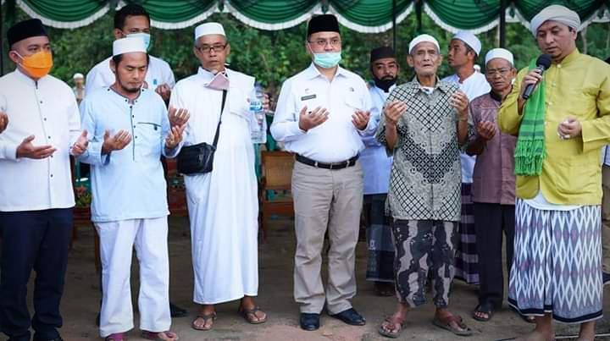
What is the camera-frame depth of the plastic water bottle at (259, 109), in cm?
520.3
